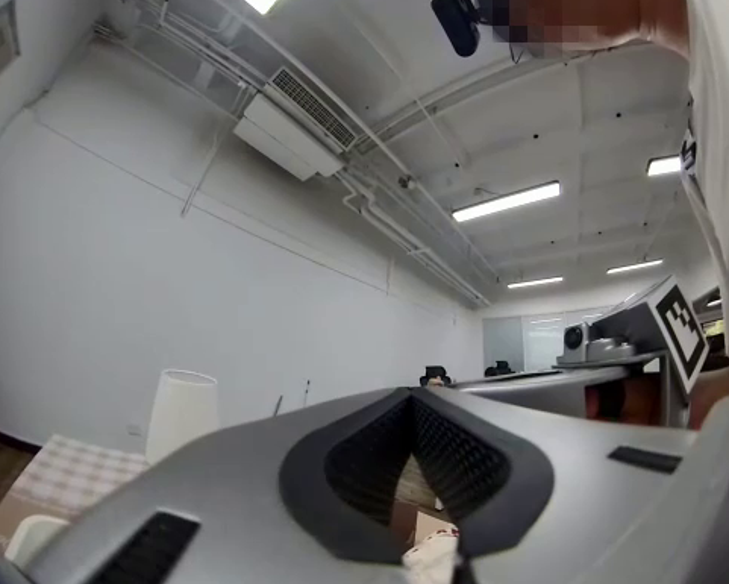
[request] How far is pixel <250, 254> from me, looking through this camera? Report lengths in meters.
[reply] 1.923 m
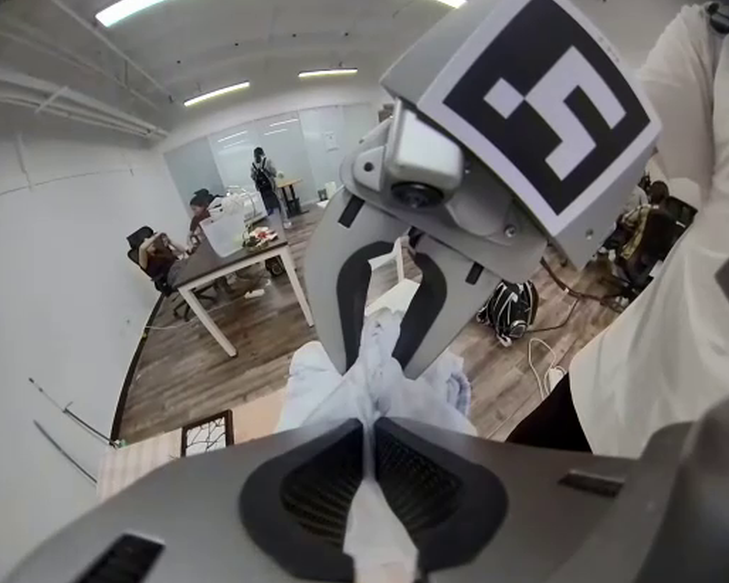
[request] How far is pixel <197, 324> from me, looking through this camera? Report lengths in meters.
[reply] 1.888 m
